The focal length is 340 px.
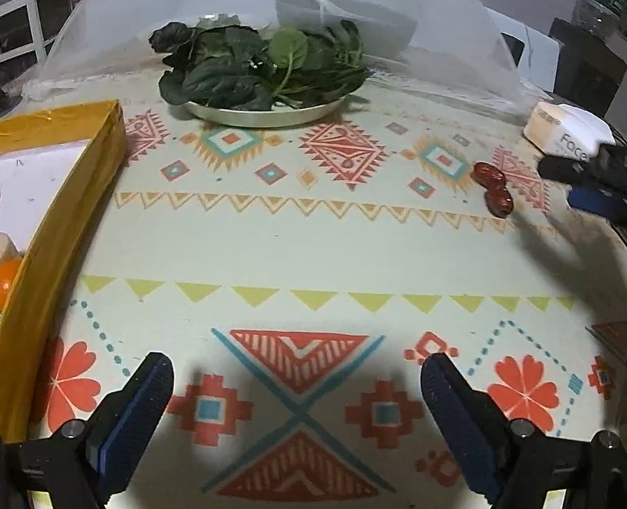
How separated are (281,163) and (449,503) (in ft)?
0.773

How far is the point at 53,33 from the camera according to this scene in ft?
2.685

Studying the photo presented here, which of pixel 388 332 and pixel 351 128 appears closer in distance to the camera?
pixel 388 332

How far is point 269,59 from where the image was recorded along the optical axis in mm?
253

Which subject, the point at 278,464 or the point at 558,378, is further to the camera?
the point at 558,378

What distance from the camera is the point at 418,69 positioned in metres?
0.356

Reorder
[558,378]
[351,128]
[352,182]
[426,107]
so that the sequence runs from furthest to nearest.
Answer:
1. [426,107]
2. [351,128]
3. [352,182]
4. [558,378]

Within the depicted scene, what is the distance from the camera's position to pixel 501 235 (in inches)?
8.93

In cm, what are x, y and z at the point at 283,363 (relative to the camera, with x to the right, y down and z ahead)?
(-1.4, 5.0, 15.0)

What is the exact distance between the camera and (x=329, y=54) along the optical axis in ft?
0.833

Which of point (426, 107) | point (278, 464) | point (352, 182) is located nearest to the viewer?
point (278, 464)

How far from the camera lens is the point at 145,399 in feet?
0.278

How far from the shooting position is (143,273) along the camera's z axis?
0.171 m

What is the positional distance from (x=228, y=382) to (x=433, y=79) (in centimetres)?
39.7

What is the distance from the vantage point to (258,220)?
0.205 metres

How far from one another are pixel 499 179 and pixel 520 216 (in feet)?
0.117

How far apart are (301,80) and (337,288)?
0.621 feet

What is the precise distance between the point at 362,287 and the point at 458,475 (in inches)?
4.36

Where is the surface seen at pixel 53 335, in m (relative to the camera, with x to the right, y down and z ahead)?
(-0.136, 0.042, 0.137)

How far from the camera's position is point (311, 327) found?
0.164m

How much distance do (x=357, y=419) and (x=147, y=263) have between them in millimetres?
137

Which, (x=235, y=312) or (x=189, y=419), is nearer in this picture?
(x=189, y=419)

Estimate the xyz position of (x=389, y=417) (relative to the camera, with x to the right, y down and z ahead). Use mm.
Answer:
(35, 73, 139)
